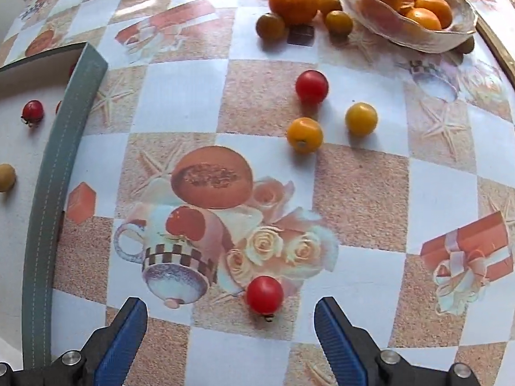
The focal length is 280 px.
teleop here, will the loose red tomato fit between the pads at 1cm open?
nope
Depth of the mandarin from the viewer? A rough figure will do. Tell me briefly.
The camera is separated from the mandarin by 15cm.
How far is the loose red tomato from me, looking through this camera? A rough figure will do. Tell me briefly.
The loose red tomato is at a depth of 15cm.
